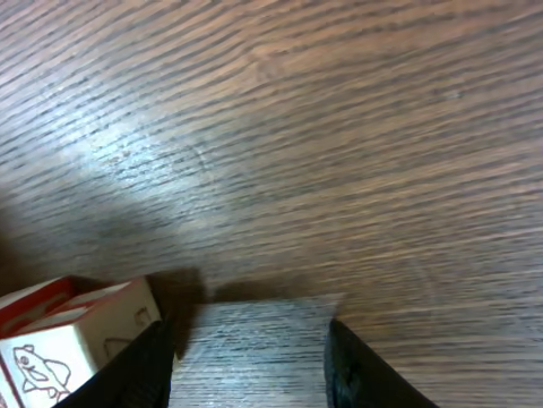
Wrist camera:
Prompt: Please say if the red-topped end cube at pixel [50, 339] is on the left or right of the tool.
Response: Pretty sure it's left.

